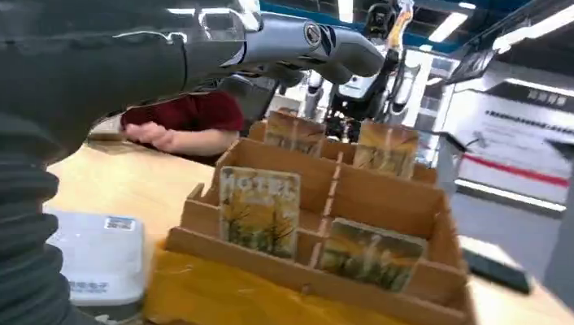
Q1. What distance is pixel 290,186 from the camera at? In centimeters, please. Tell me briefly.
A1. Pixel 290,186 has a depth from the camera of 22.5 cm.

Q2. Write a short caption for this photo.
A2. A robot arm reaches over a tabletop where illustrated cards stand in a brown compartment box.

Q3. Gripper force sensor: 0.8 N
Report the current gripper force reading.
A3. The gripper force reading is 0.8 N.

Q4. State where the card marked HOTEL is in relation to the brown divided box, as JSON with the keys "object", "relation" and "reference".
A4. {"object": "card marked HOTEL", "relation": "in", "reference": "brown divided box"}

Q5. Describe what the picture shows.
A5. A dark robot arm extends above a table holding a brown divided box with picture cards and a white box, while a person in a dark red top sits behind it in a brightly lit room.

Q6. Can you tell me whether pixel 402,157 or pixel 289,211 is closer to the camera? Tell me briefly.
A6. Out of pixel 402,157 and pixel 289,211, closest to the camera is pixel 289,211.

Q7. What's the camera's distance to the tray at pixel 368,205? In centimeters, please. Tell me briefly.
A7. The tray at pixel 368,205 lies at roughly 31.8 cm from the camera.

